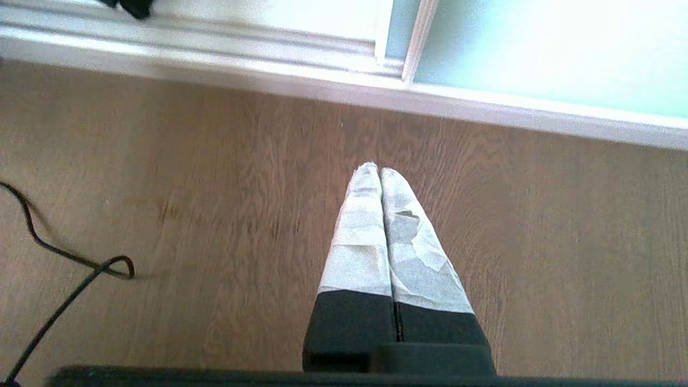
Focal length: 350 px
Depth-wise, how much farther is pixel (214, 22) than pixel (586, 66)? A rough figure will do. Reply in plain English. Just about 6in.
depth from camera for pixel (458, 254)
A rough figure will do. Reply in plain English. Maybe 25in.
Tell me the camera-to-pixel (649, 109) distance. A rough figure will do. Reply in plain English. 23in.
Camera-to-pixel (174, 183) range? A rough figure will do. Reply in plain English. It's about 26in away.
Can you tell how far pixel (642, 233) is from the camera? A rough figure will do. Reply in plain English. The depth is 26in.
